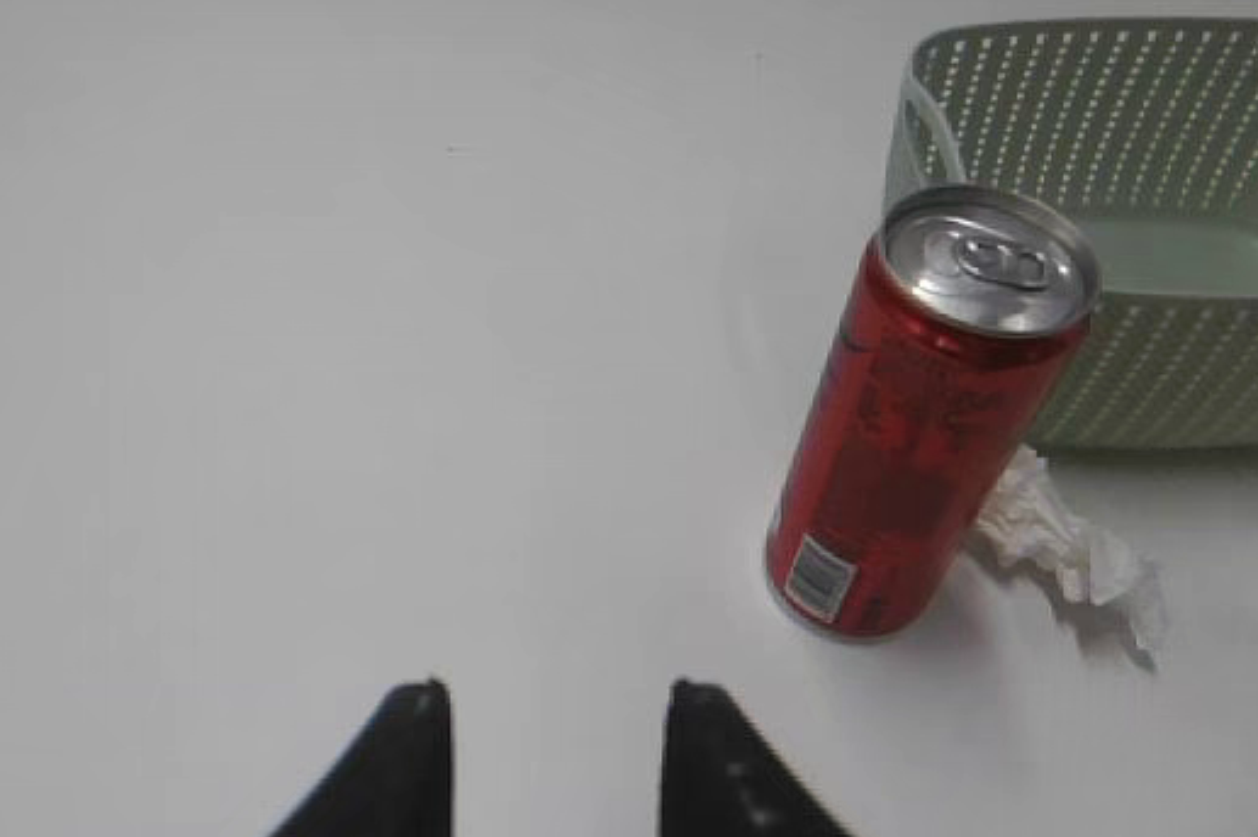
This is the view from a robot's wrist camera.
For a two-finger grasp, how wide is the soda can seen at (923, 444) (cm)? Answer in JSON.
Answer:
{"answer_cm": 5.2}
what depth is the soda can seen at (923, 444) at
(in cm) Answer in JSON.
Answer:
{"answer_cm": 30.1}
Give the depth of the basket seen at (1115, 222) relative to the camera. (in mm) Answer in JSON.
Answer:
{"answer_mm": 492}
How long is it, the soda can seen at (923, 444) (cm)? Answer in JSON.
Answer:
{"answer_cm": 13.9}
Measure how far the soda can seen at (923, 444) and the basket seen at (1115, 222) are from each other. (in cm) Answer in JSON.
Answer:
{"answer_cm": 25.5}
